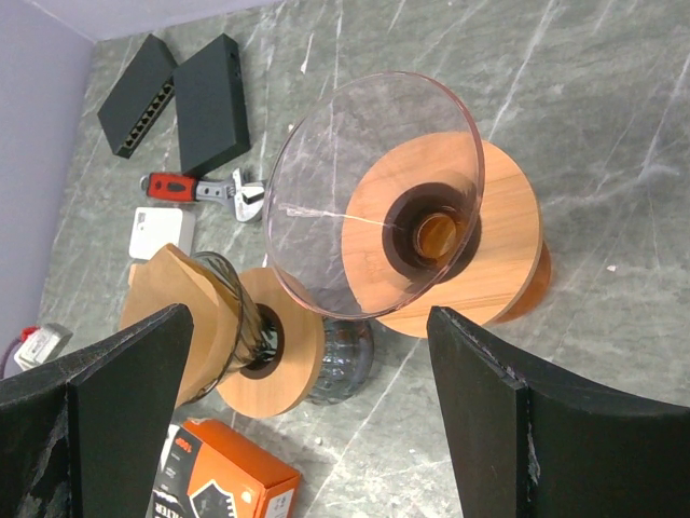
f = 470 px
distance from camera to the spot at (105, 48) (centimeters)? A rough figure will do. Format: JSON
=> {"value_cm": 79}
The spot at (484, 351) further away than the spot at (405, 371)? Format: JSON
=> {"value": false}
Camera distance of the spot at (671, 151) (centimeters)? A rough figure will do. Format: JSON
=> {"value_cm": 34}
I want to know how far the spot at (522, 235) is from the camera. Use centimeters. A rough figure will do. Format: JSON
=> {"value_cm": 25}
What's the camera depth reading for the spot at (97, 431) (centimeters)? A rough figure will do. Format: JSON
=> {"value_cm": 9}
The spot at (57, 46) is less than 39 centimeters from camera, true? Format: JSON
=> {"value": false}
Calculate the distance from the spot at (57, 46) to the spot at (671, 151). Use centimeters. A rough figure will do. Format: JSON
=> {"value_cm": 90}
